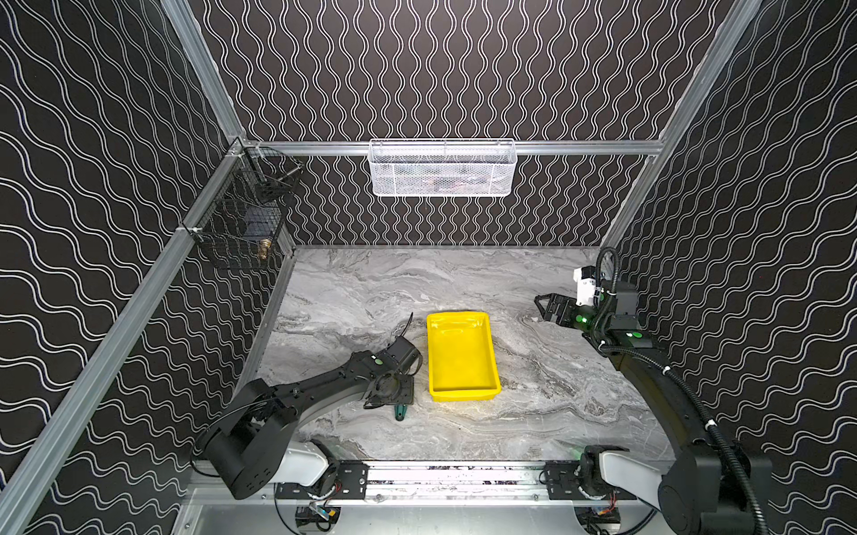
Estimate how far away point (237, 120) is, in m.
0.897
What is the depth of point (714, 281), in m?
0.776
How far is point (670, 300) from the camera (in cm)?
92.8
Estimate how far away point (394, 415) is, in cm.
84.4
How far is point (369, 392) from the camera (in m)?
0.605
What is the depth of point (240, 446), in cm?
43.9
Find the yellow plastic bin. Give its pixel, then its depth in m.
(462, 358), 0.935 m
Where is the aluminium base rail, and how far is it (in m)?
(387, 482), 0.768 m
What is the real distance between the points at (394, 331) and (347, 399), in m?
0.448
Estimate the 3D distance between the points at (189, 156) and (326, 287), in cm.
51.1
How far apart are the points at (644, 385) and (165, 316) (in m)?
0.910
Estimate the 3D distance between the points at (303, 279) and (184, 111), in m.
0.557
